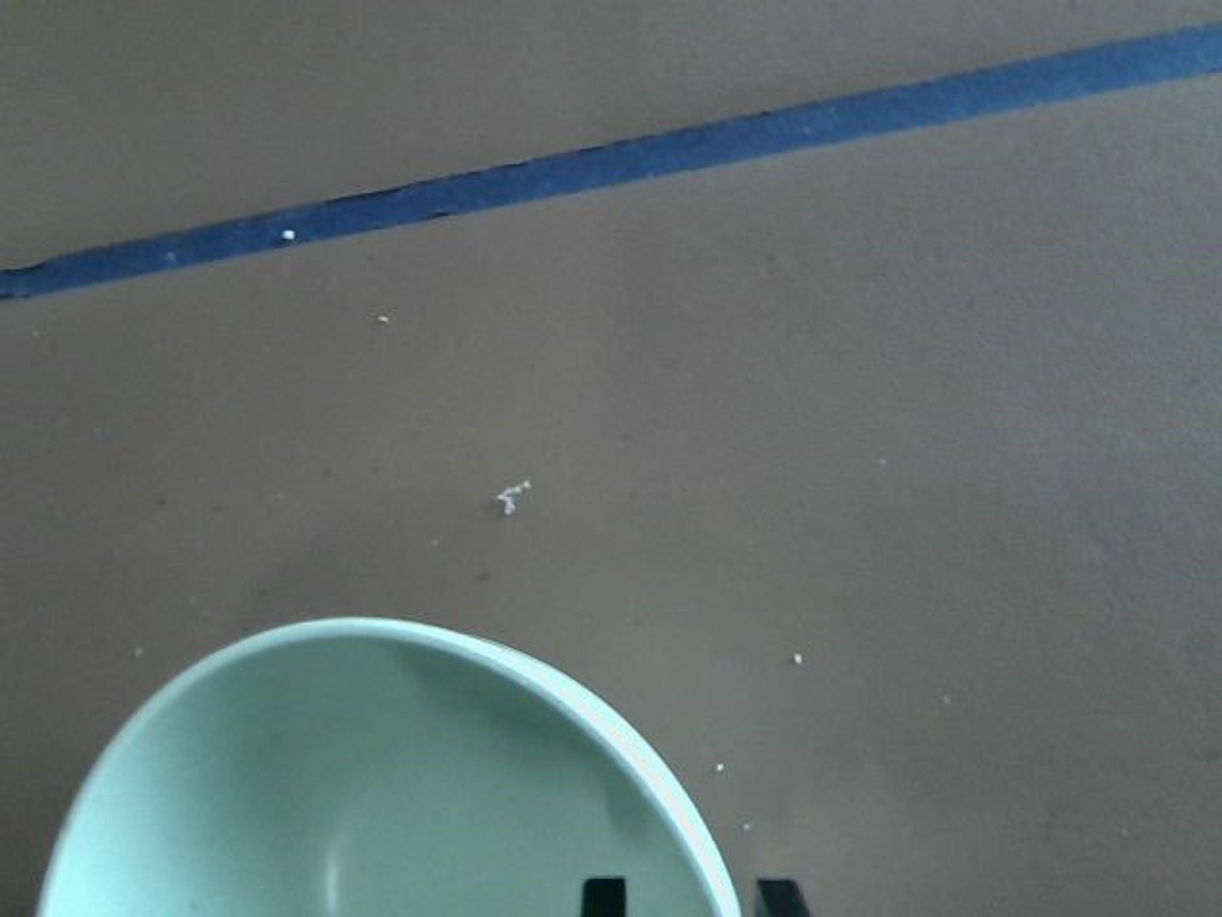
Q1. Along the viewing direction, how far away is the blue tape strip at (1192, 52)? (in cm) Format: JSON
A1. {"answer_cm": 17.8}

